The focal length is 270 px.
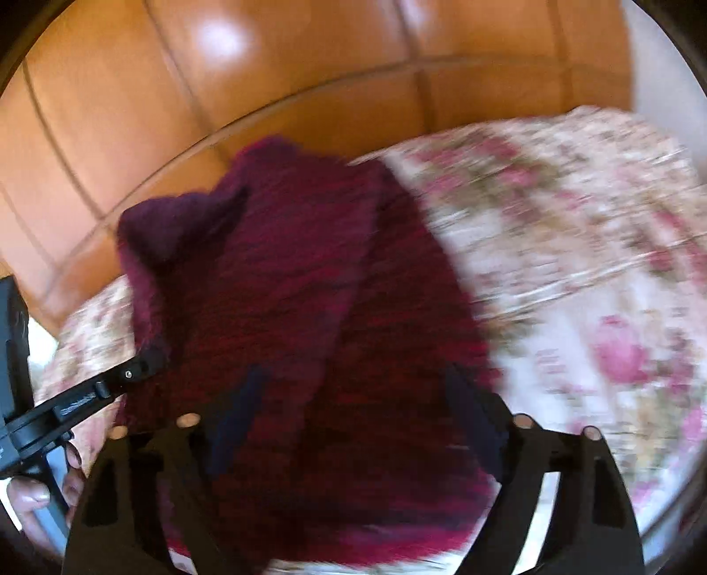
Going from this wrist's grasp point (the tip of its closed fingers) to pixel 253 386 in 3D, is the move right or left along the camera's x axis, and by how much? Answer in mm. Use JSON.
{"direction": "left", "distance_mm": 41}

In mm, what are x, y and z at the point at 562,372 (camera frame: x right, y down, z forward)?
(123, 44, 120)

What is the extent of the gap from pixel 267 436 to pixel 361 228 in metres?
0.161

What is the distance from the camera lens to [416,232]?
20.0cm

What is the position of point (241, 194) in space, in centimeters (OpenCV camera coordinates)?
(-12.7, -11.5, 27.3)

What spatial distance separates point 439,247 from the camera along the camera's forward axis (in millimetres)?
183

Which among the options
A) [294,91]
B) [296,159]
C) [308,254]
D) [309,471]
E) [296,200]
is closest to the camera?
[309,471]

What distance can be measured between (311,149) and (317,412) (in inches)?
18.05

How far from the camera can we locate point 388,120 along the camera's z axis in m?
0.413

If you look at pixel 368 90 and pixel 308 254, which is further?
pixel 368 90

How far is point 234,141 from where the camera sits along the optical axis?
1.320 feet

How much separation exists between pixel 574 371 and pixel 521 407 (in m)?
0.043

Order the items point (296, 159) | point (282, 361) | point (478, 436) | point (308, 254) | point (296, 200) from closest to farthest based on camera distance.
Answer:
point (478, 436), point (282, 361), point (308, 254), point (296, 200), point (296, 159)

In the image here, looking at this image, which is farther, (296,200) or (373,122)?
(373,122)

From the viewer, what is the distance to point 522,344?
0.140 meters

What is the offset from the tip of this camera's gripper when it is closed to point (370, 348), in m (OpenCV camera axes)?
(0.008, -0.008, 0.017)

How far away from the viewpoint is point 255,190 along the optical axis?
267mm

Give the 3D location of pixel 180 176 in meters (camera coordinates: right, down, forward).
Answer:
(-0.350, -0.241, 0.427)

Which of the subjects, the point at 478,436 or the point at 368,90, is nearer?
the point at 478,436

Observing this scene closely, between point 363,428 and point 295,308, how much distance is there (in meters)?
0.088

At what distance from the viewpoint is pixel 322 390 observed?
0.136m

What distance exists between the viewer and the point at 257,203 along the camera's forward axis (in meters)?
0.253

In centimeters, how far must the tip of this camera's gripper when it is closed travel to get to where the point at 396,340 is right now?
3.0

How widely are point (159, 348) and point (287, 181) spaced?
0.204m

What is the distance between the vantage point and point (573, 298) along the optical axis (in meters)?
0.144

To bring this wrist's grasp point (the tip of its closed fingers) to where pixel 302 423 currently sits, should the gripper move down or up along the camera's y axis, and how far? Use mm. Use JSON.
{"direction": "down", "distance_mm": 25}

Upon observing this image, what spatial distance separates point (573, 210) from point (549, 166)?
0.096 m
